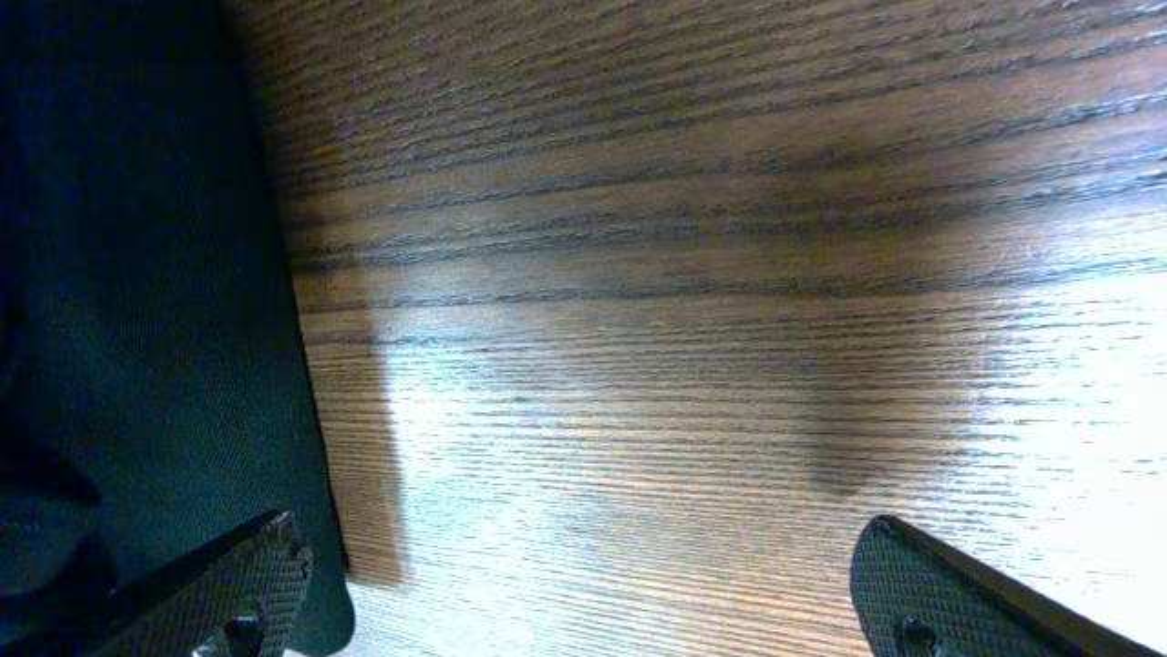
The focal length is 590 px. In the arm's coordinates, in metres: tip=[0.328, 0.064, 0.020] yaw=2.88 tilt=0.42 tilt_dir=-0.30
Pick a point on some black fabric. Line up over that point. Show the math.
Black fabric: pixel (159, 391)
Where the gripper would land: (641, 439)
Error right in the picture ≈ -0.114 m
Error up in the picture ≈ -0.003 m
Picture right, in the arm's axes = (cos(yaw), sin(yaw)) = (cos(2.88), sin(2.88)) = (-0.966, 0.259)
Picture up, in the arm's axes = (-sin(yaw), cos(yaw)) = (-0.259, -0.966)
Move = error right × picture right + error up × picture up = -0.114 × (-0.966, 0.259) + (-0.003) × (-0.259, -0.966) = (0.111, -0.027) m
Target = tip + move = (0.328, 0.064) + (0.111, -0.027) = (0.439, 0.037) m
Length of the move = √(0.111² + (-0.027)²) = 0.114 m
Lined up before the move (within 0.02 m)? 0.114 ≥ 0.02, so no
